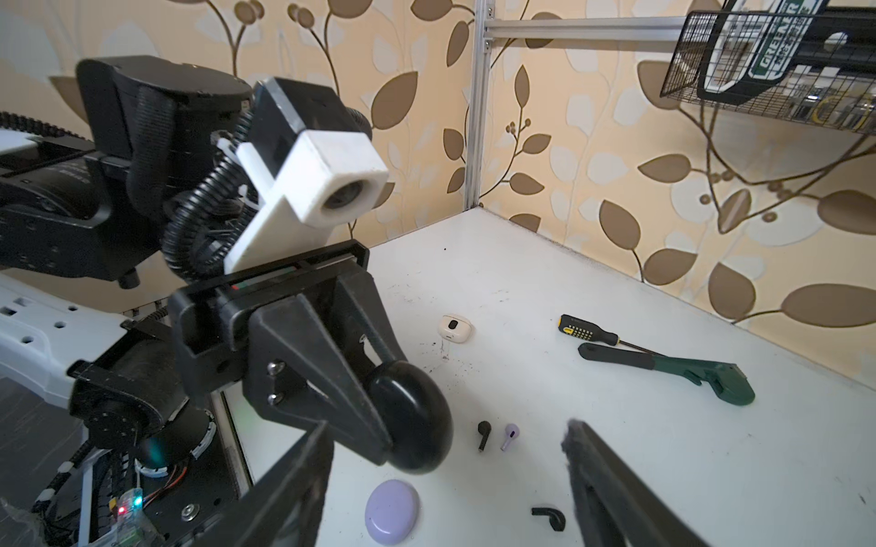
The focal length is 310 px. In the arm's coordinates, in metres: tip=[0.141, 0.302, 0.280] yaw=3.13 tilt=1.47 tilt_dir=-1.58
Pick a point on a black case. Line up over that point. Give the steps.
Black case: pixel (412, 416)
Spot straight below the gripper: below the picture
Offset right in the picture ≈ -0.013 m
Offset up in the picture ≈ 0.024 m
Picture right, in the arm's axes = (cos(yaw), sin(yaw)) = (cos(3.13), sin(3.13)) = (-1.000, 0.012)
Picture up, in the arm's axes = (-sin(yaw), cos(yaw)) = (-0.012, -1.000)
Move = offset right * picture right + offset up * picture up = -0.013 * (-1.000, 0.012) + 0.024 * (-0.012, -1.000) = (0.013, -0.024) m
Goal = tip + move = (0.141, 0.302) + (0.013, -0.024) = (0.154, 0.278) m
Length of the move = sqrt(0.013^2 + (-0.024)^2) = 0.027 m
Lined up before moving (within 0.02 m)? 0.027 >= 0.02, so no
